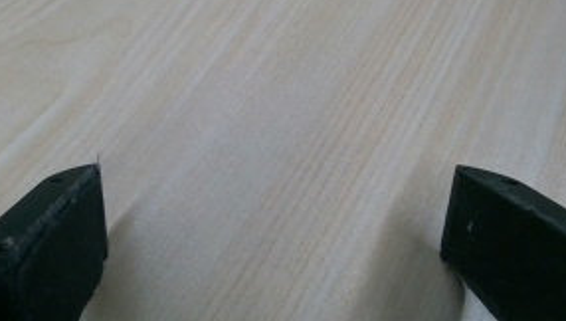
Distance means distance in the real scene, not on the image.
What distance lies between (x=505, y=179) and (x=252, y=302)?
0.192 ft

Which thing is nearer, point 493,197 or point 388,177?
point 493,197

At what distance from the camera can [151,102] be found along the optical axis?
4.76 inches

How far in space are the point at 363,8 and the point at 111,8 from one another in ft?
0.273

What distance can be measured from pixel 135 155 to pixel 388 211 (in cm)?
6.8

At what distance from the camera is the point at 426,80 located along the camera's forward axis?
0.133 meters

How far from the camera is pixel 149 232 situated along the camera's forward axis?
0.103 metres

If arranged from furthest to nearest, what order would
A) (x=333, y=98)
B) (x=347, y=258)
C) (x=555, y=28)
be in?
1. (x=555, y=28)
2. (x=333, y=98)
3. (x=347, y=258)

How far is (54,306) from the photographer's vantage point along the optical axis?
6.5cm

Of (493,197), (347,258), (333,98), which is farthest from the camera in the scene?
(333,98)

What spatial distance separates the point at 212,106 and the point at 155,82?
0.019m

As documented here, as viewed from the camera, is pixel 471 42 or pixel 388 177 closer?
pixel 388 177

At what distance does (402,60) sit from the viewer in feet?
0.448

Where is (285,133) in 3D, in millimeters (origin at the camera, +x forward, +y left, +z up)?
(120, 0, 7)

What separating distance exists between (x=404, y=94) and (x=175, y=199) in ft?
0.239

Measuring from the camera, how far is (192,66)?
12.8 centimetres

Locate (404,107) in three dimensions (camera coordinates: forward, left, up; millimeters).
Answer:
(128, -34, 15)

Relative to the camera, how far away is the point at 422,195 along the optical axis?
0.377 ft

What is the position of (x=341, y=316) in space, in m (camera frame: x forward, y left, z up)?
(0.099, -0.013, -0.035)

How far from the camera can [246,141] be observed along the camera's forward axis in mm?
118

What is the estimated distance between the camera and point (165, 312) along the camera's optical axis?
94 mm

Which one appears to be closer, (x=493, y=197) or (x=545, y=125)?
(x=493, y=197)

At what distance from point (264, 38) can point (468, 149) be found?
0.068 meters
